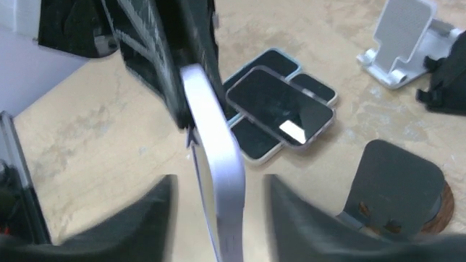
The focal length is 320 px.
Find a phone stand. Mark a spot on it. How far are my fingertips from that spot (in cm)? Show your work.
Where the fingertips would meet: pixel (220, 179), depth ≈ 15.0 cm
Phone stand: pixel (413, 35), depth ≈ 34.9 cm
Forward = object depth - fingertip depth = 34.9 - 15.0 = 19.9 cm
Right of the fingertips ≈ 21.4 cm
Down from the fingertips ≈ -14.1 cm
Straight-line distance = sqrt(forward^2 + right^2 + down^2) = sqrt(19.9^2 + 21.4^2 + (-14.1)^2) = 32.4 cm
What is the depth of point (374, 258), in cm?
3.5
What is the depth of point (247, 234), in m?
0.353
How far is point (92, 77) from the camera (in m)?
0.653
